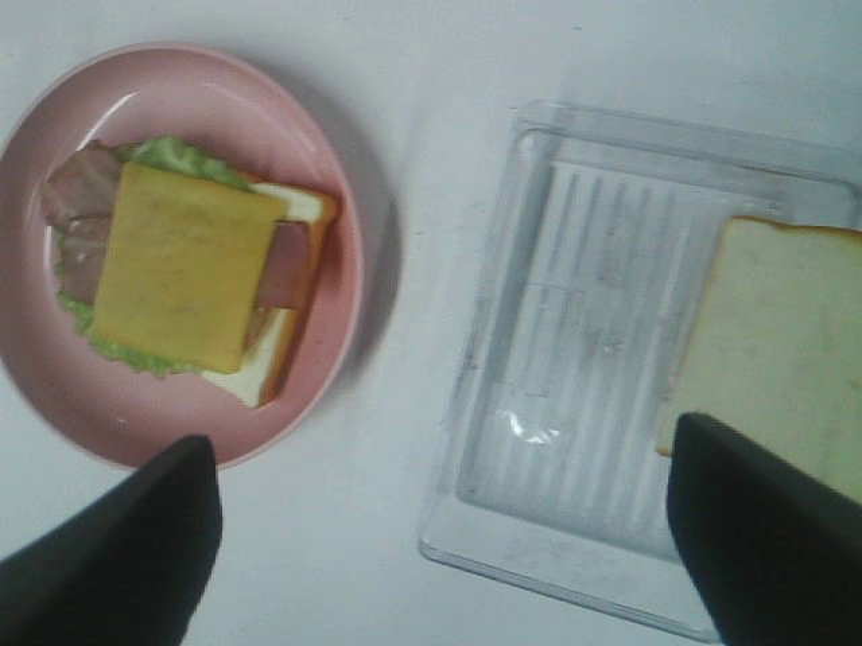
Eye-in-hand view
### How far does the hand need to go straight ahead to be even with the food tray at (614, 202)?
20.4 cm

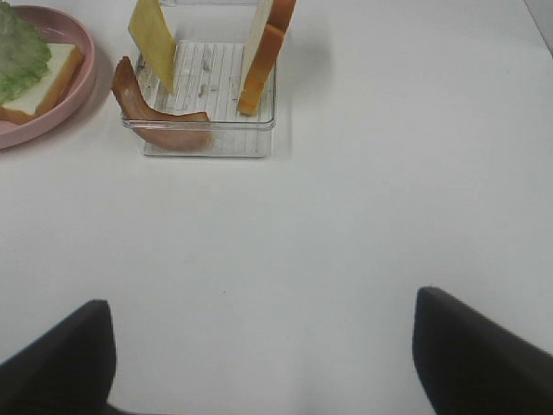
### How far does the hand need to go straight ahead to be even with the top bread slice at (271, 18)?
30.3 cm

